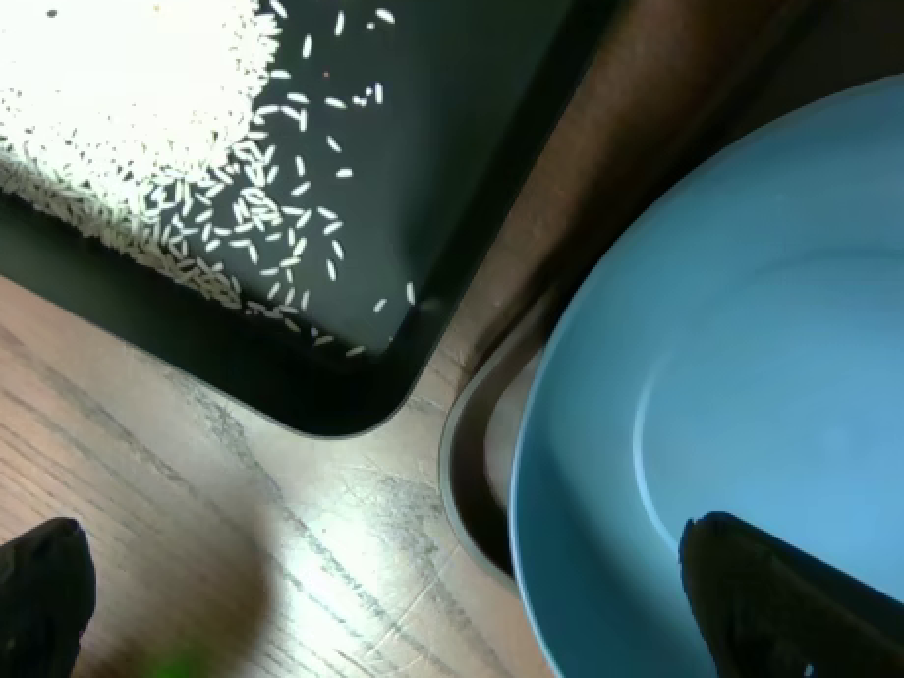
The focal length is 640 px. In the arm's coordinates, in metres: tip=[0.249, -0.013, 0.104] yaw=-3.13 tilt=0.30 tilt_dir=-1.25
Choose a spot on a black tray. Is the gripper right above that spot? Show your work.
Black tray: pixel (480, 59)
Where the gripper would land: (405, 399)
Gap right in the picture ≈ 0.018 m
Gap up in the picture ≈ 0.095 m
Picture right, in the arm's axes = (cos(yaw), sin(yaw)) = (cos(-3.13), sin(-3.13)) = (-1.000, -0.012)
Picture up, in the arm's axes = (-sin(yaw), cos(yaw)) = (0.012, -1.000)
Move = gap right · picture right + gap up · picture up = 0.018 · (-1.000, -0.012) + 0.095 · (0.012, -1.000) = (-0.017, -0.095) m
Goal = tip + move = (0.249, -0.013) + (-0.017, -0.095) = (0.232, -0.108) m
Distance to move = √((-0.017)² + (-0.095)²) = 0.097 m
Lined up (within 0.02 m)? 0.097 ≥ 0.02, so no
